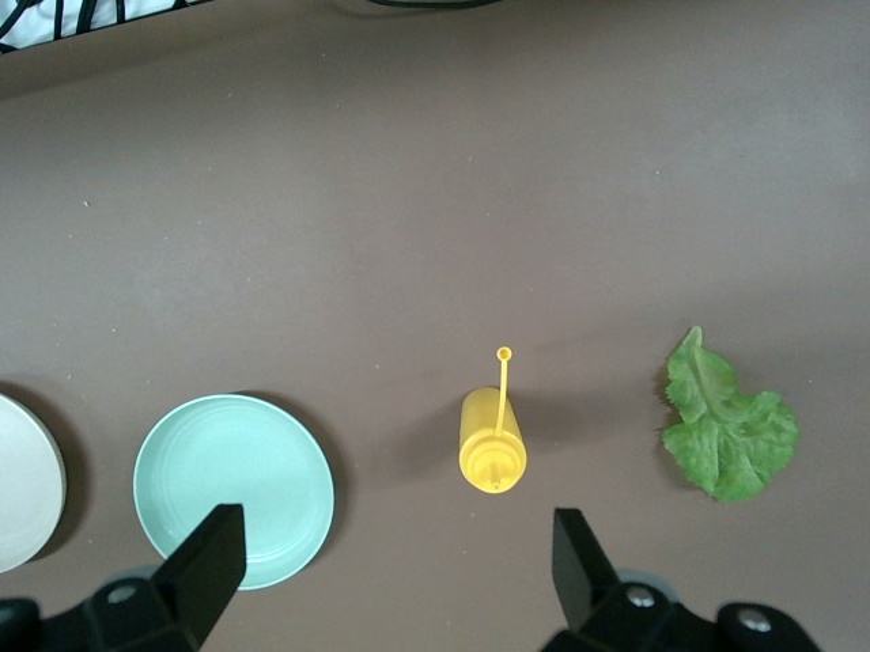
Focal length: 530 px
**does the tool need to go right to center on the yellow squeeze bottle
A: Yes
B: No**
A

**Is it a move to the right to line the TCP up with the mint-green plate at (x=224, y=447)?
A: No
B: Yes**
A

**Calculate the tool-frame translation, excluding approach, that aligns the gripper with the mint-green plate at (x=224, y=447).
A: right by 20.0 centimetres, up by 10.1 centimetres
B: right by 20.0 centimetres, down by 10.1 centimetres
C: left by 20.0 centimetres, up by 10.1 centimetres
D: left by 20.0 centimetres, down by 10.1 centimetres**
D

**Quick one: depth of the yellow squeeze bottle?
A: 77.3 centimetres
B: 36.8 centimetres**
B

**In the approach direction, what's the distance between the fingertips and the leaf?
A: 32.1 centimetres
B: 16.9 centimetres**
A

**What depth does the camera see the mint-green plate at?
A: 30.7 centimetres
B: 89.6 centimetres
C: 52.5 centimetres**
C

